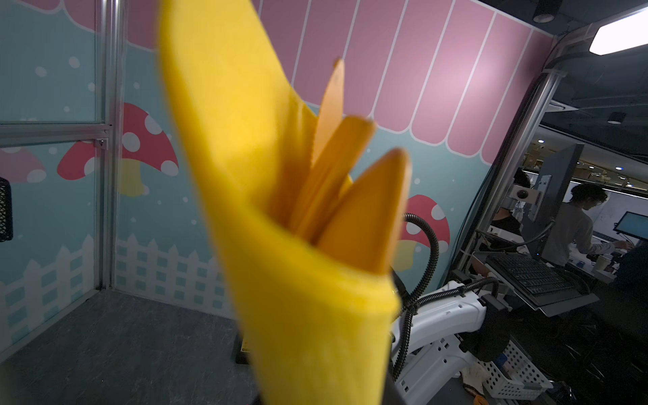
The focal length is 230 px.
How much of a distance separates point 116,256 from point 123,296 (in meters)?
0.11

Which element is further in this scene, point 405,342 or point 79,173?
point 79,173

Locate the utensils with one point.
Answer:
[336, 182]

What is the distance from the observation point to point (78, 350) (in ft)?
1.65

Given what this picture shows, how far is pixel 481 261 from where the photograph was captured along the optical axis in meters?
0.62

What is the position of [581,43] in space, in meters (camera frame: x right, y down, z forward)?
(0.537, -0.303, 0.479)

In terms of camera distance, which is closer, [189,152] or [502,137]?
[189,152]

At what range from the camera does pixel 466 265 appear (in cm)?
66.3

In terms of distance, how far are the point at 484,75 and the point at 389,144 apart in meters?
0.27

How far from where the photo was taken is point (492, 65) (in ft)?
1.82

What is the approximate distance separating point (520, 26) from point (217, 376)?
1.06 meters

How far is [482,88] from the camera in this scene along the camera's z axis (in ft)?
1.86

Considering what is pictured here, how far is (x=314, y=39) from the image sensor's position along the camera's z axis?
1.745ft

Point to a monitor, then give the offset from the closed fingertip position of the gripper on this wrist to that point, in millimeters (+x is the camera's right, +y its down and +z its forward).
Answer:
(557, 182), offset (482, -76, 381)

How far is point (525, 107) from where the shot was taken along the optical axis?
0.57m

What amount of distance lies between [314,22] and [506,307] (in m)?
0.66

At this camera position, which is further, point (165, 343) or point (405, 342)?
point (165, 343)

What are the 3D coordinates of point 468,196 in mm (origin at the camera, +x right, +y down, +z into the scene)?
(398, 1, 644)

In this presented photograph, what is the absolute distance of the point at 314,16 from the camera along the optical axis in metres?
0.52
